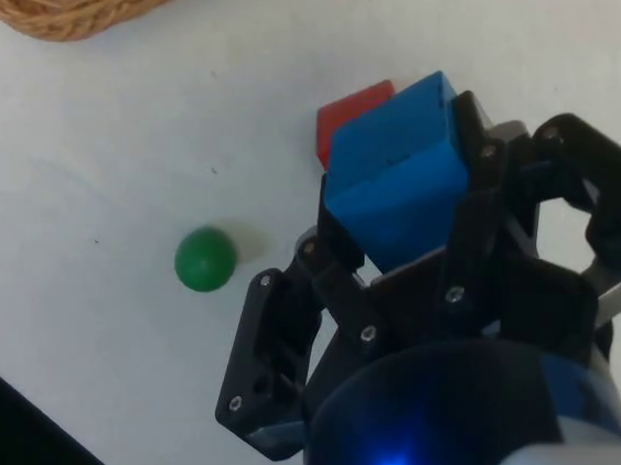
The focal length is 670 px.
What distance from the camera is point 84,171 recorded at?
45.8 centimetres

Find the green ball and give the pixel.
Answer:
[204, 258]

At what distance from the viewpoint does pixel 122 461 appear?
27.16 inches

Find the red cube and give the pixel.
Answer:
[340,116]

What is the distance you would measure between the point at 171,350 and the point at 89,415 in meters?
0.132

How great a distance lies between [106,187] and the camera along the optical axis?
46.7 cm

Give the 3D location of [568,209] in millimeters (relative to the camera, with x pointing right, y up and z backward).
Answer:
(180, 16, -466)

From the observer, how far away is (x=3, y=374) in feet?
1.978

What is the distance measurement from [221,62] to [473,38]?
0.485 feet

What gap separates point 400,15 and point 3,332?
412 millimetres

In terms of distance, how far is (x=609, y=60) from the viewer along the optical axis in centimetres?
39.5

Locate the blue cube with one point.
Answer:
[398, 174]

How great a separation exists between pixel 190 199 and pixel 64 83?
0.108 meters

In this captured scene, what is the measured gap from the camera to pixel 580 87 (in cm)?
40.6

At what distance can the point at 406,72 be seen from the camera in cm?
40.3

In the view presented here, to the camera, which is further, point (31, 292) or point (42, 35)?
point (31, 292)

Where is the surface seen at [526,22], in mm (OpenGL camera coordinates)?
(122, 118, -382)

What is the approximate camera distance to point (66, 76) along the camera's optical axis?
414mm

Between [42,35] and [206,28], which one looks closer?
[42,35]

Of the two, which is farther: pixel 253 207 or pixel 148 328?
pixel 148 328
